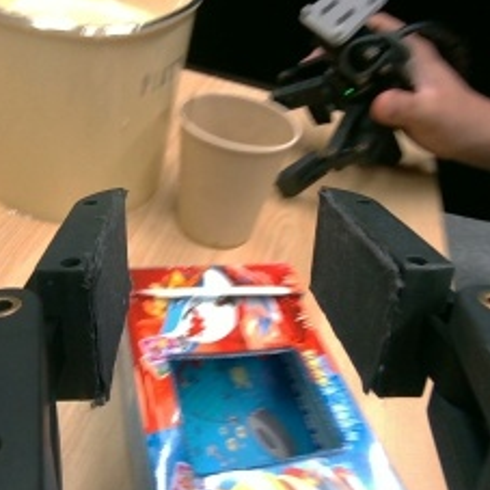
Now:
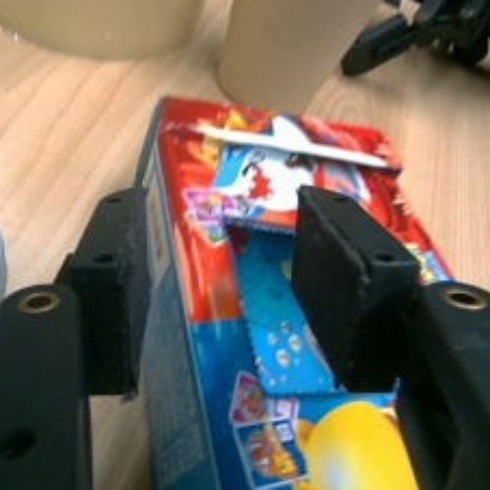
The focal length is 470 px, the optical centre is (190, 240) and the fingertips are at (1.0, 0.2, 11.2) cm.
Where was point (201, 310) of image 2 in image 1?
[152, 424]
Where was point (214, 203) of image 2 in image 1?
[162, 346]
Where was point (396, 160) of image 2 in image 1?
[298, 286]
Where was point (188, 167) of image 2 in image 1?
[144, 322]
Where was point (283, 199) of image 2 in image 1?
[214, 332]
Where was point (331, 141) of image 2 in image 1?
[247, 281]
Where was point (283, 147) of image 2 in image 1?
[211, 295]
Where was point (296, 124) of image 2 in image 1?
[222, 272]
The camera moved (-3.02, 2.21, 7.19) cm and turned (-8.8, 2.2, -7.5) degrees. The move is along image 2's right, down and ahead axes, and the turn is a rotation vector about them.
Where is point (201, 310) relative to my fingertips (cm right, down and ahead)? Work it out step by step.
Same point in image 1: (152, 424)
Lens distortion: small
With the camera's turn undone = (152, 424) rotated by (8.8, -2.2, 7.5) degrees = (118, 338)
Disparity in x = 118 - 201 = -83 px
Pixels from centre = 118 - 190 = -72 px
Depth = (focal length * move right - pixels from centre * move ahead) / disparity = (470 * (-3.02) - (-72) * 7.19) / (-83) = (-1419.4 - (-517.68)) / (-83) = -901.72 / (-83) = 10.9 cm
Right of the camera = (x - centre x) * depth / focal length = (201 - 190) * 10.9 / 470 = 0.3 cm
Down from the camera = (y - centre y) * depth / focal length = (310 - 240) * 10.9 / 470 = 1.6 cm
From the fingertips = (right, down, depth) - fingertips = (0.3, 1.6, 10.9) - (1.0, 0.2, 11.2) = (-0.7, 1.4, -0.3) cm
Between the fingers? maybe
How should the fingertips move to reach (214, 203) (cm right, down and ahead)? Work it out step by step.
Same point in image 1: (162, 346)
Lens distortion: small
With the camera's turn undone = (162, 346) rotated by (8.8, -2.2, 7.5) degrees = (136, 267)
Disparity in x = 136 - 214 = -78 px
Pixels from centre = 136 - 190 = -54 px
Depth = (focal length * move right - pixels from centre * move ahead) / disparity = (470 * (-3.02) - (-54) * 7.19) / (-78) = (-1419.4 - (-388.26)) / (-78) = -1031.14 / (-78) = 13.2 cm
Right of the camera = (x - centre x) * depth / focal length = (214 - 190) * 13.2 / 470 = 0.7 cm
Down from the camera = (y - centre y) * depth / focal length = (203 - 240) * 13.2 / 470 = -1.0 cm
From the fingertips = (right, down, depth) - fingertips = (0.7, -1.0, 13.2) - (1.0, 0.2, 11.2) = (-0.3, -1.2, 2.0) cm
Between the fingers? no
